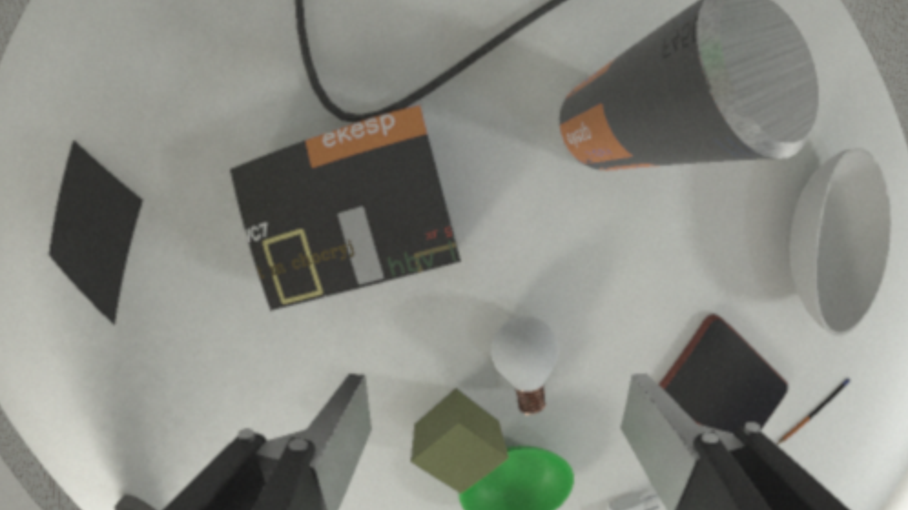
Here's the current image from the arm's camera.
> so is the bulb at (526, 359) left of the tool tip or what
Nope.
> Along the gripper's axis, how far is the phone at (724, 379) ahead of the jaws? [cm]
10 cm.
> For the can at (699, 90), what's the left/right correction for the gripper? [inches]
Right by 2 in.
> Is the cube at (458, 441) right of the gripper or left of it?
Left.
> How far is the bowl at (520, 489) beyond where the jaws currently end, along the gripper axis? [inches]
4 in.
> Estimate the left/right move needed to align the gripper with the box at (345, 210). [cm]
Left by 7 cm.
